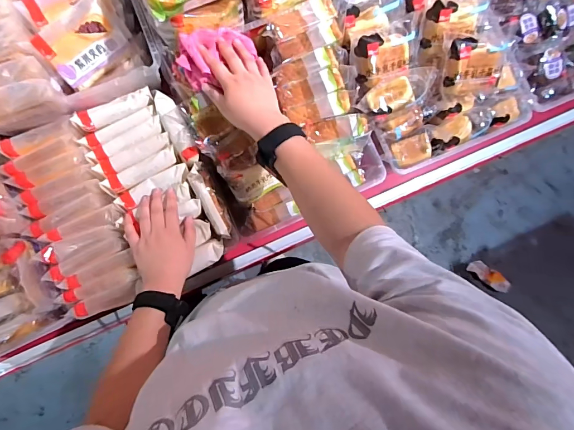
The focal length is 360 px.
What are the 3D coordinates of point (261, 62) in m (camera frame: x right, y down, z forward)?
(-0.039, -0.236, 0.556)

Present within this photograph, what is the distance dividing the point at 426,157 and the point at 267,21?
1.166ft

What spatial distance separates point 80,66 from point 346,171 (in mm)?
466

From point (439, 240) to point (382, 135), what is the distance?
112.5 cm

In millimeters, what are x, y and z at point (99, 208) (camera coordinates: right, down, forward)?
(-300, -10, 573)

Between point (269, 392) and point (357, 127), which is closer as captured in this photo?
point (269, 392)

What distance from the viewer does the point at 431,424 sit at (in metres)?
0.200

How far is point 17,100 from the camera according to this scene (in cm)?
50.8

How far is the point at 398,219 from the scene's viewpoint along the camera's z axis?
154.6 cm

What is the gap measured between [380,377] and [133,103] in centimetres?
54.3

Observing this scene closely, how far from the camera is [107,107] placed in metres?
0.576

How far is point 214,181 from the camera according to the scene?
607 millimetres

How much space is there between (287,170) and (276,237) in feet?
0.980

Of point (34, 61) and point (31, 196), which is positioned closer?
point (34, 61)

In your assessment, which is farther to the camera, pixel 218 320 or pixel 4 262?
pixel 4 262

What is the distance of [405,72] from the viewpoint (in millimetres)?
565

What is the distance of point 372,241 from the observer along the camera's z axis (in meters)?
0.372

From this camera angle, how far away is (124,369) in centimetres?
43.6

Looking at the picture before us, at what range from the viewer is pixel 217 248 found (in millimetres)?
577

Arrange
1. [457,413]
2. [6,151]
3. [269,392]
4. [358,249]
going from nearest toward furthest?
1. [457,413]
2. [269,392]
3. [358,249]
4. [6,151]

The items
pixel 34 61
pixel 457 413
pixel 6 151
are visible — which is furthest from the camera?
pixel 6 151

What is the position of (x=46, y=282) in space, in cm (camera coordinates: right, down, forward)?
(-37.4, 10.4, 55.8)

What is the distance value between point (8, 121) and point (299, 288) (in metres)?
0.483
